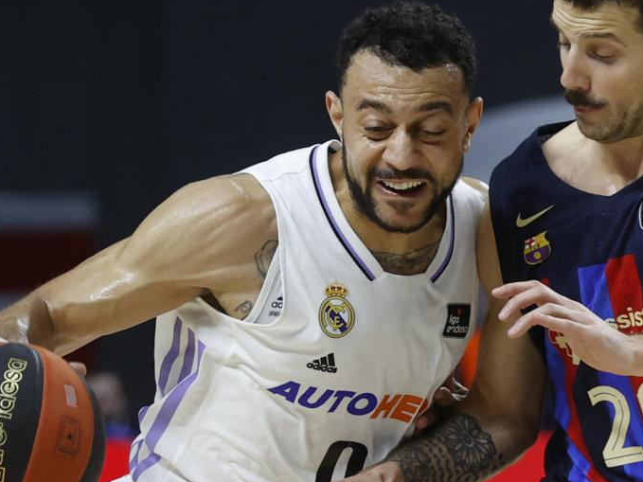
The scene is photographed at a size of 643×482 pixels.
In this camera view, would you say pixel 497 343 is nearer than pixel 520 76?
Yes

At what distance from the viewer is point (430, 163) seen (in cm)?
694

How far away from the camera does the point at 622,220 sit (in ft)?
22.6

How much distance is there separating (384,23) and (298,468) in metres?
1.17

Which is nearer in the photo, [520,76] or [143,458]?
[143,458]

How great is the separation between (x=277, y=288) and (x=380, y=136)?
48cm

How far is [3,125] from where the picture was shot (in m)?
25.8

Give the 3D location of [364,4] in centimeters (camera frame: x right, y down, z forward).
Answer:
(35, -193, 2281)

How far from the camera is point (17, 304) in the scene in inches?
289

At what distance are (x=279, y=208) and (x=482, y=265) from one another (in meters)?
0.64

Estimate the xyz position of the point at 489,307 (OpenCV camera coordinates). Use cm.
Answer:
(46, 18, 770)

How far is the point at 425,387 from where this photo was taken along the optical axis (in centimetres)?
737

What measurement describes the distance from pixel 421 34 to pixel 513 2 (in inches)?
605

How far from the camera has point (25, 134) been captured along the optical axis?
2570 centimetres

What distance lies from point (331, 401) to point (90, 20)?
18472 millimetres

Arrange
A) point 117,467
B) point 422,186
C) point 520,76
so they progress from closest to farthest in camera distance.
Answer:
point 422,186 < point 117,467 < point 520,76

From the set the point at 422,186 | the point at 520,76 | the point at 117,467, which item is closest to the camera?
the point at 422,186

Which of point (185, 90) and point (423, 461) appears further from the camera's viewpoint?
point (185, 90)

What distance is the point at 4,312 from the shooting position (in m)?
7.24

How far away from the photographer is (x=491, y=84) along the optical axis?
22249 millimetres

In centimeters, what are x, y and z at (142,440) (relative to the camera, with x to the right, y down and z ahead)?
(-49, 55, 766)

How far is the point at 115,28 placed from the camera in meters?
25.3

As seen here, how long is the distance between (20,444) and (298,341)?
894mm
